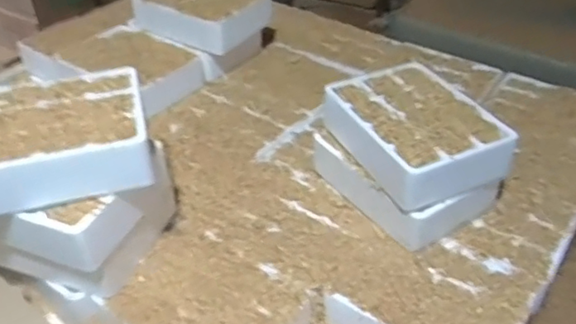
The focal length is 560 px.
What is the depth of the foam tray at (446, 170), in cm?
83.5
